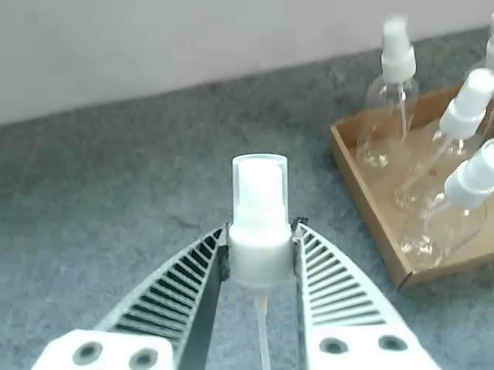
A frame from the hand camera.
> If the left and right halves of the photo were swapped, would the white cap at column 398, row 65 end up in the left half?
Yes.
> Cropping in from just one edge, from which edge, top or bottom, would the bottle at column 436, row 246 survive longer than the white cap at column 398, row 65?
Top.
